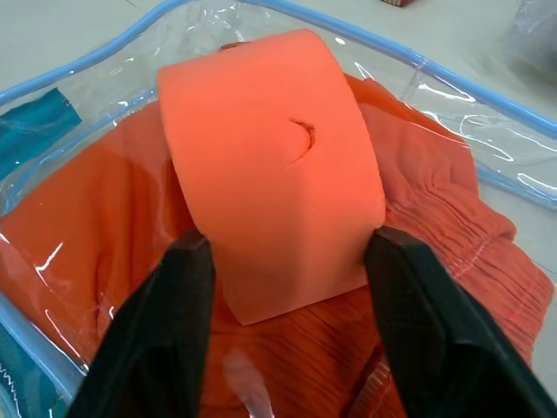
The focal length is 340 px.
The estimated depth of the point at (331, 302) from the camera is 0.101 meters.
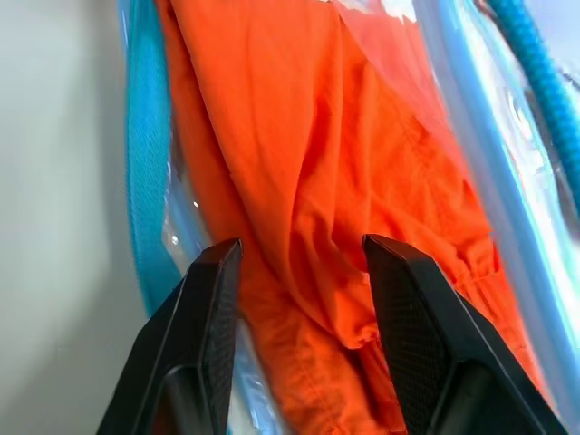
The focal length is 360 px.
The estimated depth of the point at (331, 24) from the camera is 0.124 meters.
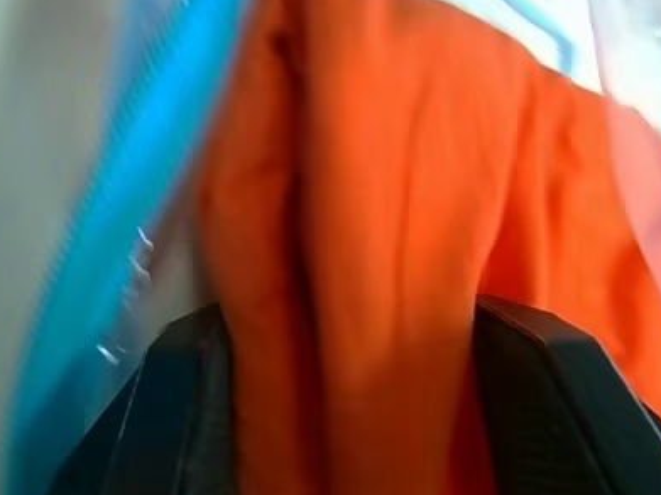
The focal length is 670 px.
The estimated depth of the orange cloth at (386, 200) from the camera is 0.092 meters.
